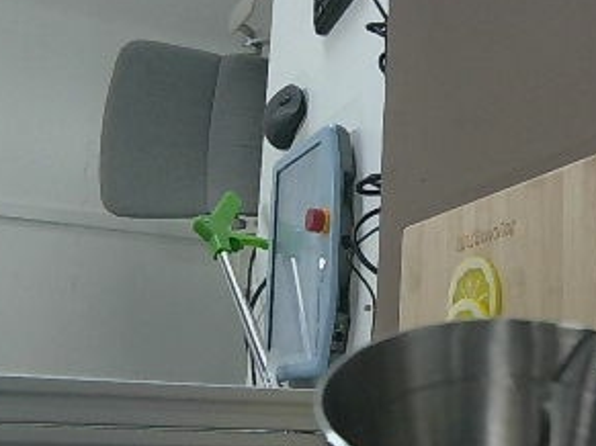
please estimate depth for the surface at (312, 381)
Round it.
112 cm
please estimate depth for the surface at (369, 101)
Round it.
110 cm
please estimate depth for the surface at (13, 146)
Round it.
262 cm
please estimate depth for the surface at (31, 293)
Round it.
256 cm
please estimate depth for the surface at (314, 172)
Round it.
117 cm
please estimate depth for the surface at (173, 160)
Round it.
234 cm
